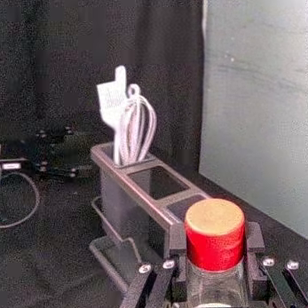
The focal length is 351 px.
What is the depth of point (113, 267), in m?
0.45
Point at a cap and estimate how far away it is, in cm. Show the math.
Pixel: (216, 234)
Edge pixels: (215, 198), (215, 272)
Size in pixels = 272 − 198 = 74 px
Real size ≈ 2.9 cm
Depth = focal length × real size ÷ size in pixels = 351 × 2.9 ÷ 74 = 13.8 cm
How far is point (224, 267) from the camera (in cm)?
14.1
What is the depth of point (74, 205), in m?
0.59
